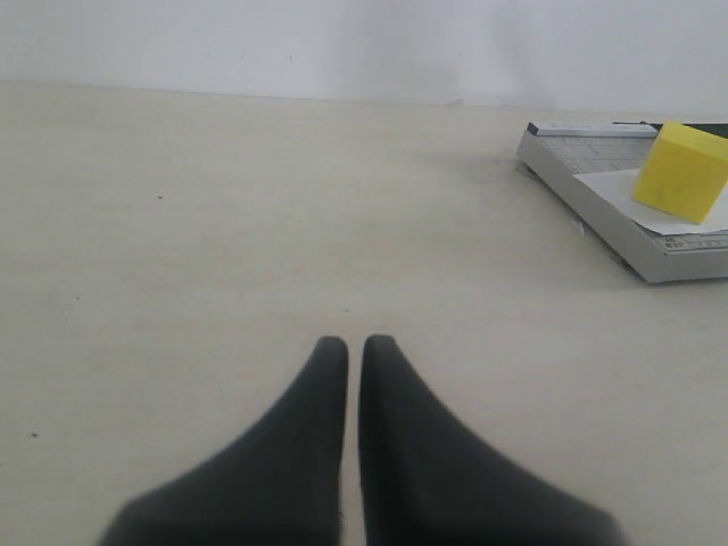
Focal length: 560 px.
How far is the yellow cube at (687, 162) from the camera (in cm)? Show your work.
Real span: about 7.8 cm
Endpoints: (671, 212), (699, 131)
Span in pixels = sqrt((699 - 671)^2 + (212 - 131)^2) = 86 px
Distance from the camera = focal length * real span / span in pixels = 560 * 7.8 / 86 = 50.8 cm
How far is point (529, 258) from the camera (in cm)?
47.5
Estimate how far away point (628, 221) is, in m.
0.49
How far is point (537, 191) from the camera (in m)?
0.58
